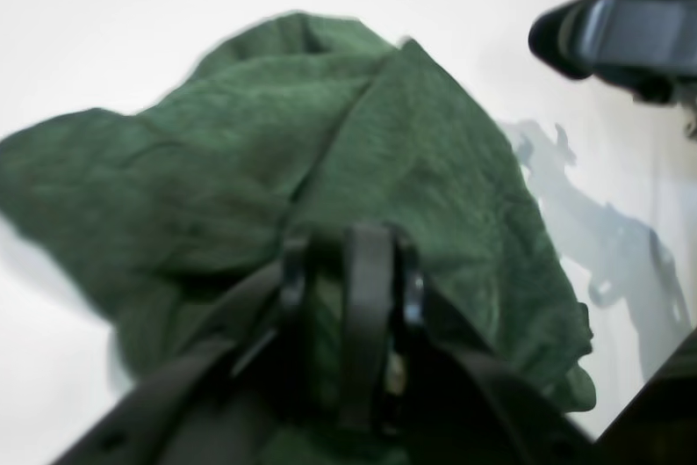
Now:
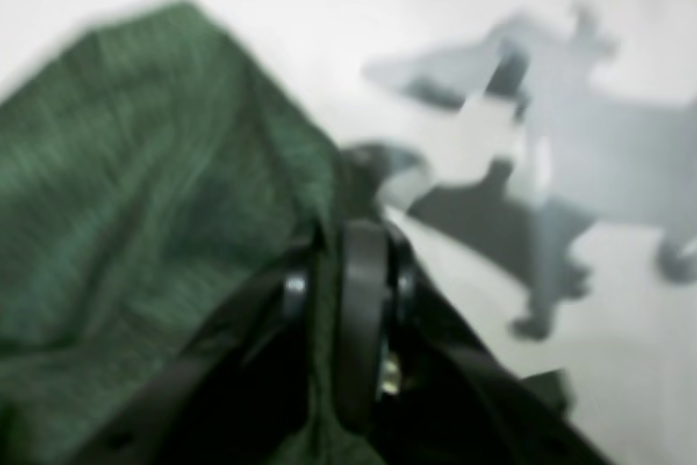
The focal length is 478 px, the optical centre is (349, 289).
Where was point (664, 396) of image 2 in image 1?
[586, 366]
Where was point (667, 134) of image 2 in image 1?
[595, 217]
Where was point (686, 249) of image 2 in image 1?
[600, 288]
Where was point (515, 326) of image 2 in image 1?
hidden
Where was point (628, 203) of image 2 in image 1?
[576, 250]
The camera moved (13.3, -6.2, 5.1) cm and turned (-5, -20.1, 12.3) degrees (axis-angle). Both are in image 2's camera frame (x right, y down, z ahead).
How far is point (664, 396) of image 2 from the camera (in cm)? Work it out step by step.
Same point in image 1: (586, 366)
Lens distortion: small
Corrected for the turn = (586, 366) rotated by (5, 20.1, -12.3) degrees = (859, 251)
Parallax in x = 859 − 664 = 195 px
Pixels from centre = 859 − 349 = 510 px
Depth = (focal length × move right − pixels from centre × move ahead) / parallax = (478 × 13.3 − 510 × 5.1) / 195 = (6357.4 − 2601) / 195 = 3756.4 / 195 = 19.3 cm
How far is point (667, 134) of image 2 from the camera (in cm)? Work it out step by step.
Same point in image 1: (595, 217)
Lens distortion: small
Corrected for the turn = (595, 217) rotated by (5, 20.1, -12.3) degrees = (840, 54)
Parallax in x = 840 − 667 = 173 px
Pixels from centre = 840 − 349 = 491 px
Depth = (focal length × move right − pixels from centre × move ahead) / parallax = (478 × 13.3 − 491 × 5.1) / 173 = (6357.4 − 2504.1) / 173 = 3853.3 / 173 = 22.3 cm
